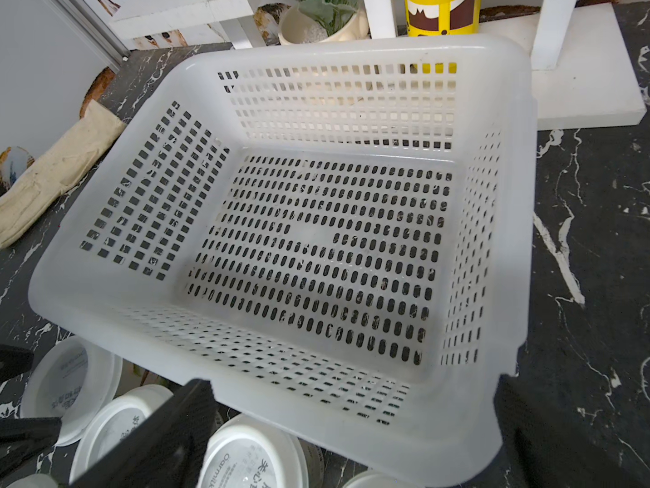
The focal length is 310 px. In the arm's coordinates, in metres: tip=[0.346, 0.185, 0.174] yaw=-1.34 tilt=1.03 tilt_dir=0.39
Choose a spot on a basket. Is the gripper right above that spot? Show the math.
Basket: at (516, 226)
Going straight down, the gripper lands at: (397, 404)
Error right in the picture ≈ 0.073 m
Error up in the picture ≈ 0.075 m
Picture right, in the arm's axes = (cos(yaw), sin(yaw)) = (cos(-1.34), sin(-1.34)) = (0.229, -0.973)
Picture up, in the arm's axes = (-sin(yaw), cos(yaw)) = (0.973, 0.229)
Move = error right * picture right + error up * picture up = 0.073 * (0.229, -0.973) + 0.075 * (0.973, 0.229) = (0.090, -0.054) m
Target = tip + move = (0.346, 0.185) + (0.090, -0.054) = (0.436, 0.131) m
Length of the move = sqrt(0.090^2 + (-0.054)^2) = 0.105 m
Lined up (within 0.02 m)? 0.105 >= 0.02, so no
